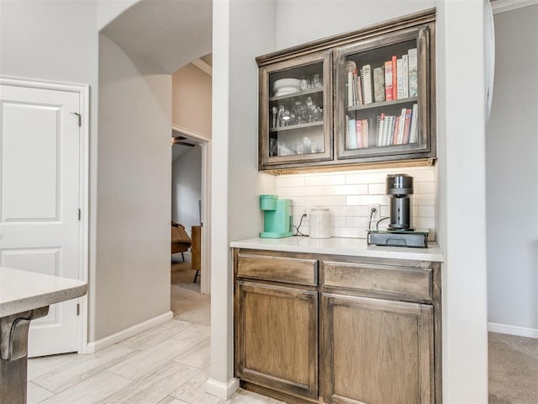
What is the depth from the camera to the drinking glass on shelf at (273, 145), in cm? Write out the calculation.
Opposite edges: (273, 137), (273, 156)
Physical size parallel to the image plane: about 13.4 cm
Size in the image = 156 - 137 = 19 px
Focal length: about 300 px
Distance from the camera = focal length * physical size / size in the image = 300 * 13.4 / 19 = 211.6 cm
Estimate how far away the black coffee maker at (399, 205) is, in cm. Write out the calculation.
Opposite edges: (399, 173), (399, 230)
Physical size parallel to the image plane: about 33.5 cm
Size in the image = 230 - 173 = 57 px
Distance from the camera = focal length * physical size / size in the image = 300 * 33.5 / 57 = 176.3 cm
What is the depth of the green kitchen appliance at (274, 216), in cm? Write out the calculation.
Opposite edges: (275, 195), (275, 238)
Physical size parallel to the image plane: about 31.7 cm
Size in the image = 238 - 195 = 43 px
Distance from the camera = focal length * physical size / size in the image = 300 * 31.7 / 43 = 221.2 cm
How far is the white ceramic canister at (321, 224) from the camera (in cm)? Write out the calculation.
Opposite edges: (320, 206), (320, 238)
Physical size parallel to the image plane: about 22.7 cm
Size in the image = 238 - 206 = 32 px
Distance from the camera = focal length * physical size / size in the image = 300 * 22.7 / 32 = 212.8 cm
